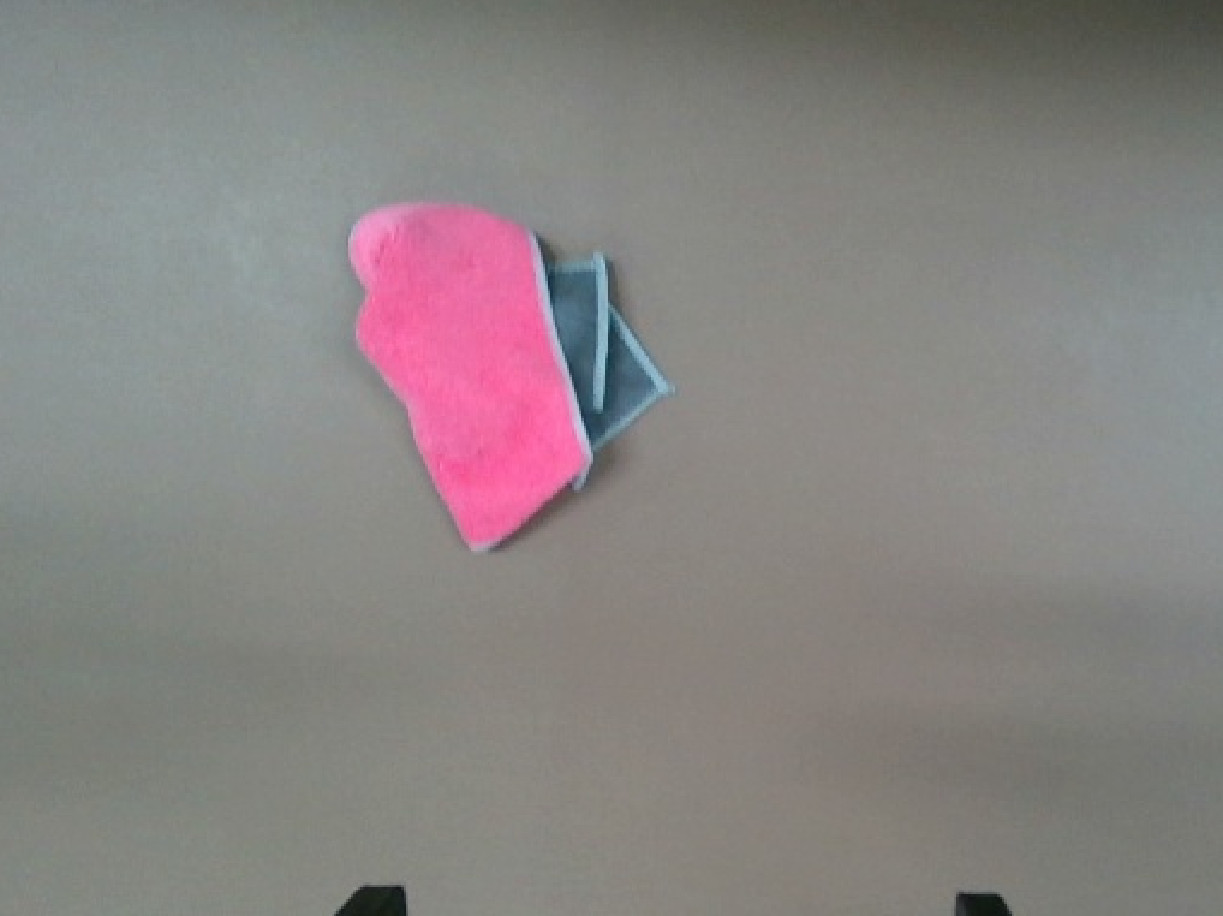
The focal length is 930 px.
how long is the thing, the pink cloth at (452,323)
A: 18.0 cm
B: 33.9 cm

A: 18.0 cm

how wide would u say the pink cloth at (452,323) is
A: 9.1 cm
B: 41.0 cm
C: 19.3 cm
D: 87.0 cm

A: 9.1 cm

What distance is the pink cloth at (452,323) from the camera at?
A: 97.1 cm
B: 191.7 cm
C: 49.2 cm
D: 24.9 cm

C: 49.2 cm

